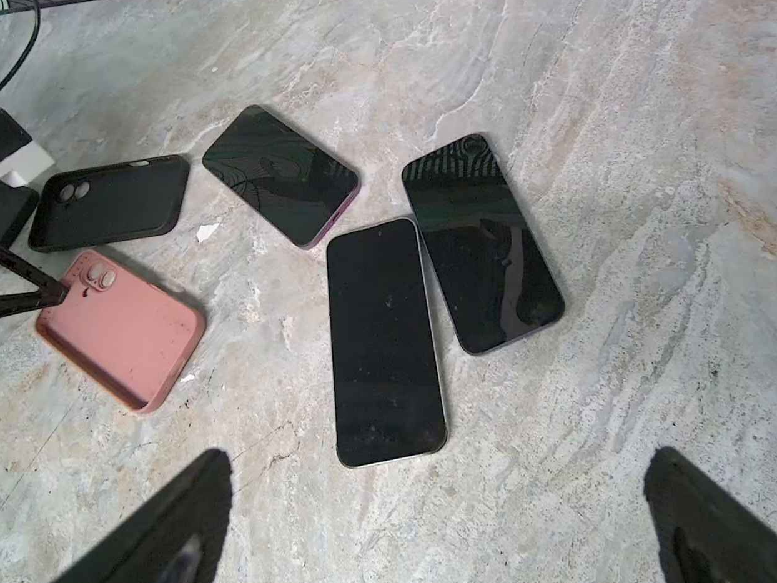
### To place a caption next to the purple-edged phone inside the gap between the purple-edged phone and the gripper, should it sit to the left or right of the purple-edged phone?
right

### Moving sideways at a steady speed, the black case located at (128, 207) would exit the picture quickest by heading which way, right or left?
left

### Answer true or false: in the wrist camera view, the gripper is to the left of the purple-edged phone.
false

